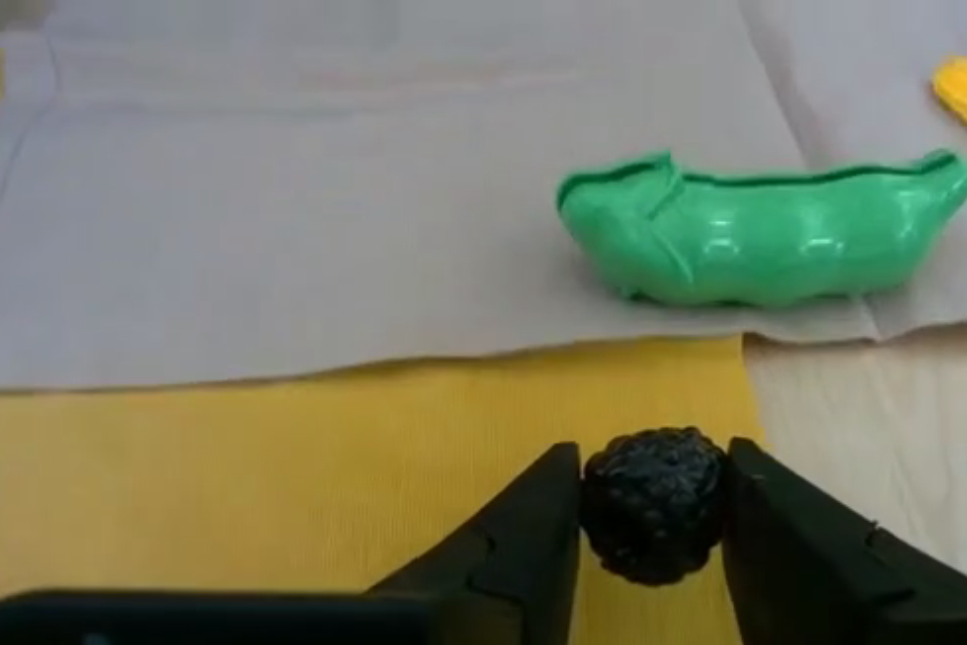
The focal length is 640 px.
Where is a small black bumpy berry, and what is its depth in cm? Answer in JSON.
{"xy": [655, 507], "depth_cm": 9.4}
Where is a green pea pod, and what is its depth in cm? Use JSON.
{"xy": [764, 228], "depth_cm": 13.7}
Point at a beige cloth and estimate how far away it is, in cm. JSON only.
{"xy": [341, 216], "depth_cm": 16.1}
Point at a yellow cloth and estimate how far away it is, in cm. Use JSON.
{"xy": [242, 475], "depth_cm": 12.3}
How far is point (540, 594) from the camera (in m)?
0.074
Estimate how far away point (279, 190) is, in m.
0.165
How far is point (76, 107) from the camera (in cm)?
17.7
